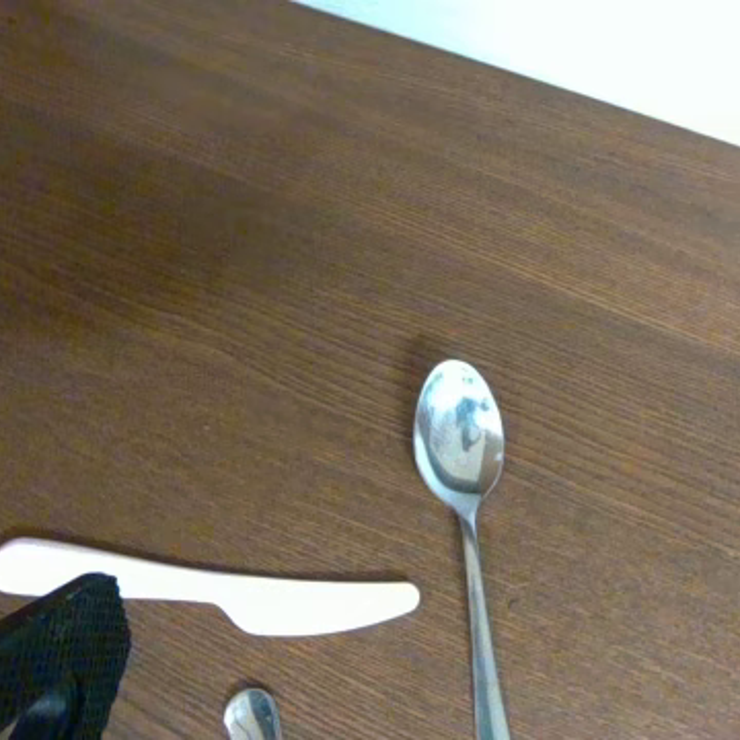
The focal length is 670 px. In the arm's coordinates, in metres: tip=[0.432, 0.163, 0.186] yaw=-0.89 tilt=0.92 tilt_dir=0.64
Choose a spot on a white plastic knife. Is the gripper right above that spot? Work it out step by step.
White plastic knife: at (276, 607)
Going straight down, the gripper lands at: (416, 671)
Error right in the picture ~ -0.059 m
Error up in the picture ~ 0.023 m
Picture right, in the arm's axes = (cos(yaw), sin(yaw)) = (cos(-0.89), sin(-0.89)) = (0.629, -0.777)
Picture up, in the arm's axes = (-sin(yaw), cos(yaw)) = (0.777, 0.629)
Move = error right * picture right + error up * picture up = -0.059 * (0.629, -0.777) + 0.023 * (0.777, 0.629) = (-0.019, 0.060) m
Target = tip + move = (0.432, 0.163) + (-0.019, 0.060) = (0.413, 0.223) m
Distance to move = sqrt((-0.019)**2 + 0.060**2) = 0.063 m
Lined up (within 0.02 m)? 0.063 >= 0.02, so no
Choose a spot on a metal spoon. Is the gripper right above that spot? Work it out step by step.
Metal spoon: at (459, 428)
Going straight down, the gripper lands at: (416, 671)
Error right in the picture ~ 0.016 m
Error up in the picture ~ 0.098 m
Picture right, in the arm's axes = (cos(yaw), sin(yaw)) = (cos(-0.89), sin(-0.89)) = (0.629, -0.777)
Picture up, in the arm's axes = (-sin(yaw), cos(yaw)) = (0.777, 0.629)
Move = error right * picture right + error up * picture up = 0.016 * (0.629, -0.777) + 0.098 * (0.777, 0.629) = (0.086, 0.049) m
Target = tip + move = (0.432, 0.163) + (0.086, 0.049) = (0.518, 0.212) m
Distance to move = sqrt(0.086**2 + 0.049**2) = 0.099 m
Lined up (within 0.02 m)? 0.099 >= 0.02, so no
